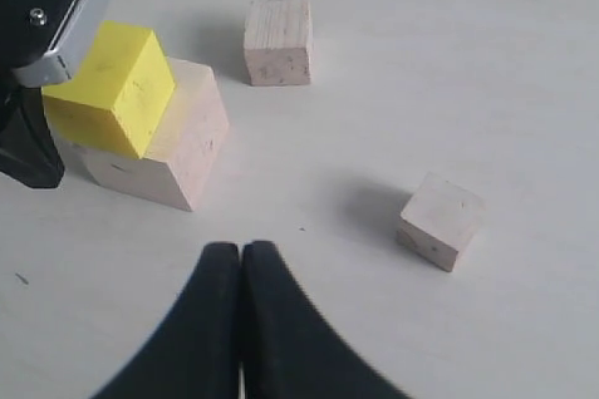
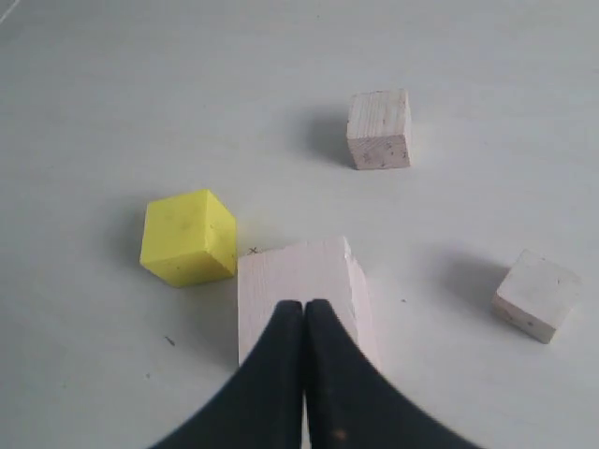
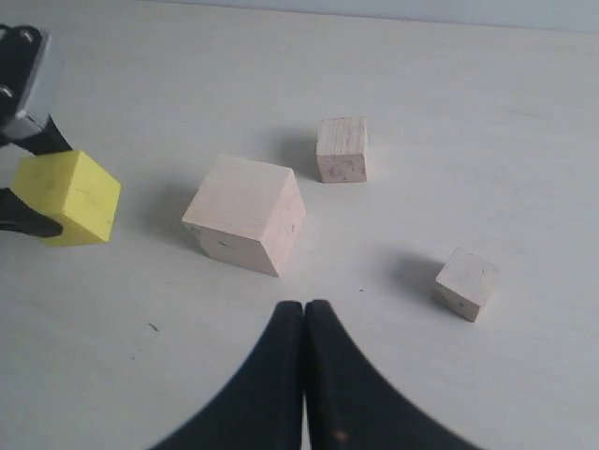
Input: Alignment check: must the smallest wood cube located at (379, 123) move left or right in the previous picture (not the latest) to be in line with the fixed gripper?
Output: left
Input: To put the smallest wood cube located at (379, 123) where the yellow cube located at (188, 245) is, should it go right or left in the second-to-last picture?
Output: left
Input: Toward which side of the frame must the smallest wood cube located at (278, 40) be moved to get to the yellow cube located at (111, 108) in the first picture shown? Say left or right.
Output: left
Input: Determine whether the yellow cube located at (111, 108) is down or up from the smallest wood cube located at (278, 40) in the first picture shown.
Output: down
